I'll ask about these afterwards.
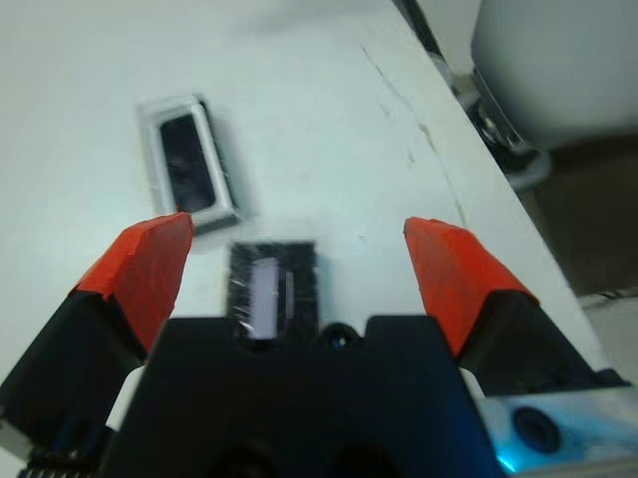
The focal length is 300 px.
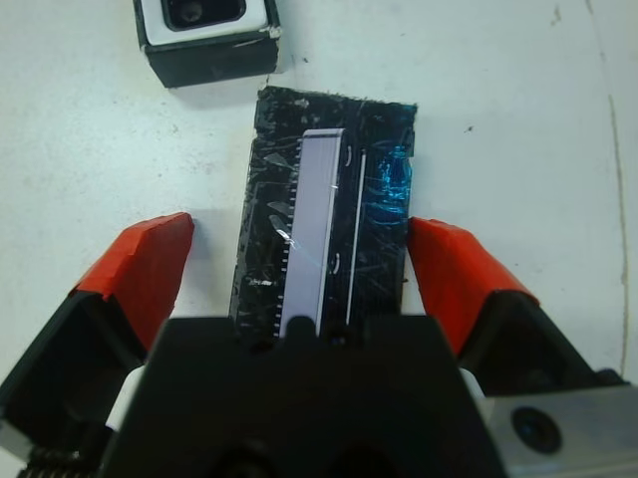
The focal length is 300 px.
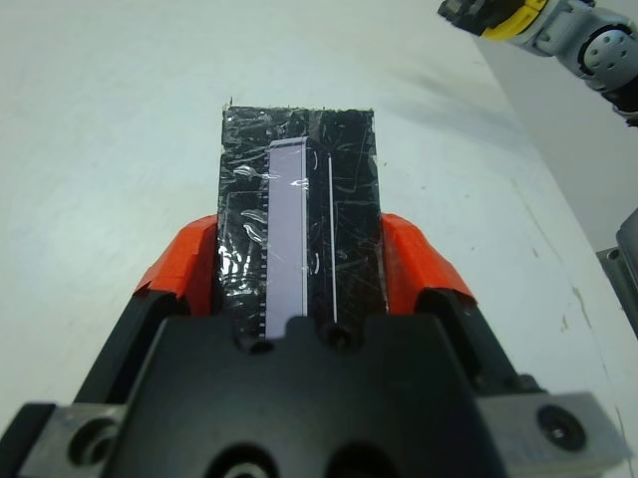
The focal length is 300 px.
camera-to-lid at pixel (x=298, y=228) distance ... 108 millimetres.
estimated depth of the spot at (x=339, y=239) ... 107 millimetres.
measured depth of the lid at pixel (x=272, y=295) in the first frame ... 166 millimetres.
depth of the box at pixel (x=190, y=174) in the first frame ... 198 millimetres.
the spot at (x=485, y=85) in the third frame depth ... 352 millimetres.
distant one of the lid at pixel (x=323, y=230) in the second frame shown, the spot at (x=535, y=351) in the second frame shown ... The lid at pixel (x=323, y=230) in the second frame shown.
